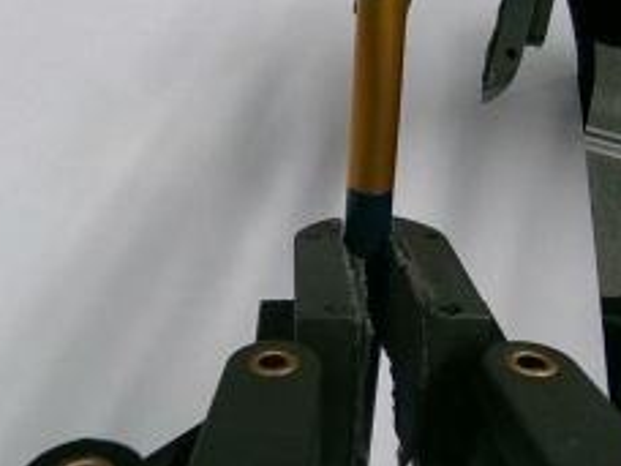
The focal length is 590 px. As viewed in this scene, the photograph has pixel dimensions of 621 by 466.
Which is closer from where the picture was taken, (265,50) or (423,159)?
(423,159)

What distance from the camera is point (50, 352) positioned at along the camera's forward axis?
22.9 centimetres

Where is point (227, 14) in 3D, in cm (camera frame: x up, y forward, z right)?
(14.4, 38.9, -5.5)

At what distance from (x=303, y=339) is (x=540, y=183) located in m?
0.28

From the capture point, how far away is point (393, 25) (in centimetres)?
8.7

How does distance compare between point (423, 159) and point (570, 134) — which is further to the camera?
point (570, 134)

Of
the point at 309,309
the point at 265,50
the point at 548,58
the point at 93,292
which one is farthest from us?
the point at 548,58

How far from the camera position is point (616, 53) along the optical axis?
158.7cm

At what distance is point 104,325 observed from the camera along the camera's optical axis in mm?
239

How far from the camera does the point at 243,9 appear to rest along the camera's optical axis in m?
0.40

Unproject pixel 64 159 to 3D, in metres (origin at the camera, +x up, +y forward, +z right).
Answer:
(0.037, 0.293, -0.122)

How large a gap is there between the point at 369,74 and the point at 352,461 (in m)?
0.06

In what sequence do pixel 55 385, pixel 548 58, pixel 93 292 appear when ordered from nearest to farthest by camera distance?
pixel 55 385 → pixel 93 292 → pixel 548 58

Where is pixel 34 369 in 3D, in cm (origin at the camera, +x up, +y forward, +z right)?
(-5.2, 22.4, -10.5)

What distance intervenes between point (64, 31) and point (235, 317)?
0.745ft

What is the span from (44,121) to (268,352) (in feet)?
0.92

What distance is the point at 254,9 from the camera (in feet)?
1.30

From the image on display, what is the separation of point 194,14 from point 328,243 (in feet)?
1.08

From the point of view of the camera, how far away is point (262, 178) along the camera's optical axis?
0.30 m

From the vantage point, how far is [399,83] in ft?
0.30

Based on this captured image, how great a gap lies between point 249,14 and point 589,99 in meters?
0.24

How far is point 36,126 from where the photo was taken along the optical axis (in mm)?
306

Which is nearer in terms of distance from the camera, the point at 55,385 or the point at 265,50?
the point at 55,385
